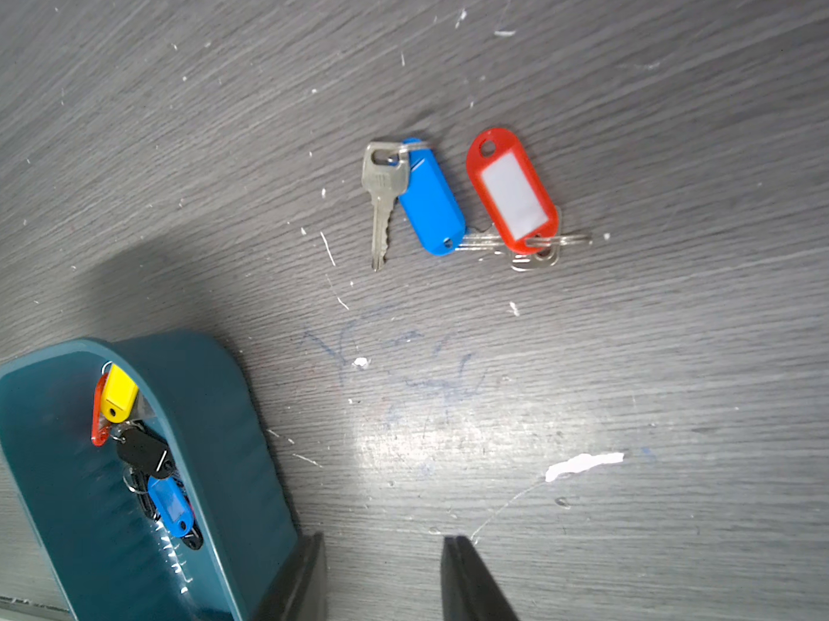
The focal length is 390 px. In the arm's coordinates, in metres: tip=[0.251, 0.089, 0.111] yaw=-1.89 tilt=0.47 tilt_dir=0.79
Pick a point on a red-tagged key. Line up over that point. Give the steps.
Red-tagged key: pixel (511, 187)
Going straight down, the gripper lands at: (486, 390)
Offset right in the image ≈ 0.006 m
Offset up in the image ≈ 0.084 m
Image right, in the arm's axes = (cos(yaw), sin(yaw)) = (cos(-1.89), sin(-1.89)) = (-0.314, -0.949)
Image up, in the arm's axes = (-sin(yaw), cos(yaw)) = (0.949, -0.314)
Move = offset right × image right + offset up × image up = 0.006 × (-0.314, -0.949) + 0.084 × (0.949, -0.314) = (0.078, -0.032) m
Goal = tip + move = (0.251, 0.089) + (0.078, -0.032) = (0.329, 0.057) m
Distance to move = √(0.078² + (-0.032)²) = 0.084 m
Lined up already (within 0.02 m)? 0.084 ≥ 0.02, so no
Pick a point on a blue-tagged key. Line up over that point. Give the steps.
Blue-tagged key: pixel (430, 197)
Going straight down, the gripper lands at: (486, 390)
Offset right in the image ≈ -0.027 m
Offset up in the image ≈ 0.082 m
Image right, in the arm's axes = (cos(yaw), sin(yaw)) = (cos(-1.89), sin(-1.89)) = (-0.314, -0.949)
Image up, in the arm's axes = (-sin(yaw), cos(yaw)) = (0.949, -0.314)
Move = offset right × image right + offset up × image up = -0.027 × (-0.314, -0.949) + 0.082 × (0.949, -0.314) = (0.086, 0.000) m
Goal = tip + move = (0.251, 0.089) + (0.086, 0.000) = (0.337, 0.089) m
Distance to move = √(0.086² + 0.000²) = 0.086 m
Lined up already (within 0.02 m)? 0.086 ≥ 0.02, so no
